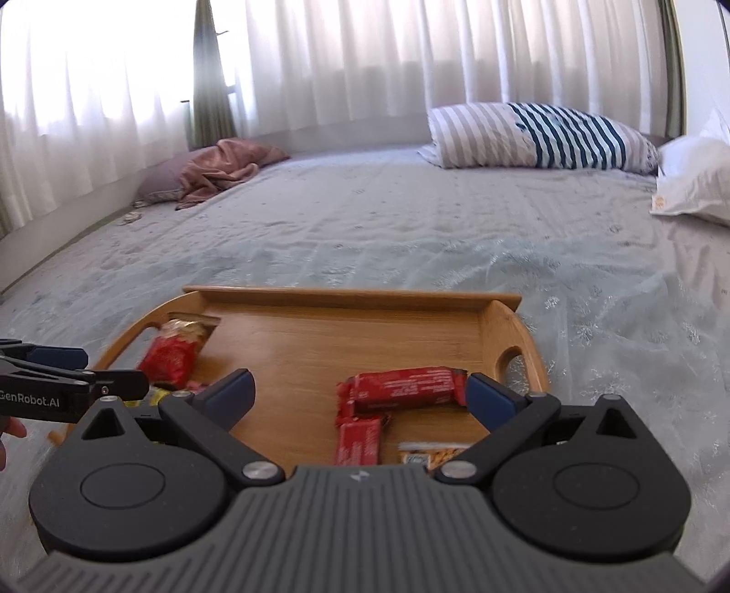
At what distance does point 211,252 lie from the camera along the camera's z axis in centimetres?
50.5

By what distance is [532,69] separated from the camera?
3.688 ft

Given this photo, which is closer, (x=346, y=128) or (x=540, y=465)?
(x=540, y=465)

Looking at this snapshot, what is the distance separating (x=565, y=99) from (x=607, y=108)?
226mm

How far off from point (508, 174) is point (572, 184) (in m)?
0.188

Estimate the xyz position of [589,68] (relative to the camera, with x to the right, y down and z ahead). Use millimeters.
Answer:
(1005, -992, 1013)

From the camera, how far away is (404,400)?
0.215m

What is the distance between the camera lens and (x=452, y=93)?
50.21 inches

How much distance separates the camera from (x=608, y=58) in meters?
0.949

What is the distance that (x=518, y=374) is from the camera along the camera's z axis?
0.226 meters

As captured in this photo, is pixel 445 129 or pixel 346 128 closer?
pixel 445 129

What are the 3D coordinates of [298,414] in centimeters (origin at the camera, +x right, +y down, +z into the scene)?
(-4.6, 8.8, 22.9)

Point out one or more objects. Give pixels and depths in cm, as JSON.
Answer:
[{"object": "red bar", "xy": [405, 388], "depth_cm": 21.9}, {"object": "wooden tray", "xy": [337, 297], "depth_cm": 33.4}, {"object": "orange packet", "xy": [429, 454], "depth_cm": 18.4}]

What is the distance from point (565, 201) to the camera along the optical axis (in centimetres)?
62.8

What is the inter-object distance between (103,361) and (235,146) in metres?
1.294

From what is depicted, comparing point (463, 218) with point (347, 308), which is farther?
point (463, 218)

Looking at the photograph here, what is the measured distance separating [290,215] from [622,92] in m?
1.572

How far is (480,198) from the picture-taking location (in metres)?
0.670
